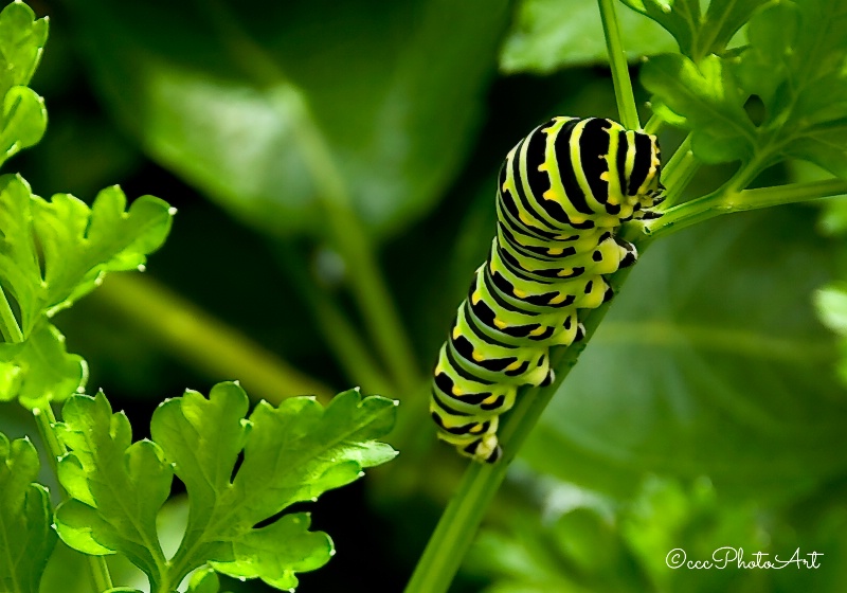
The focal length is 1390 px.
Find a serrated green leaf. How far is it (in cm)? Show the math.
Pixel: (111, 486)
Opposite edges: (84, 397), (151, 583)
Size in the image = √((151 − 84)² + (583 − 397)²) = 198 px
Real size ≈ 2.0 cm
Distance = focal length × real size / size in the image = 1390 × 2.0 / 198 = 14.0 cm
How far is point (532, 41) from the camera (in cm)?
18.8
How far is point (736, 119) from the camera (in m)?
0.135
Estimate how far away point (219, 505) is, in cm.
14.5
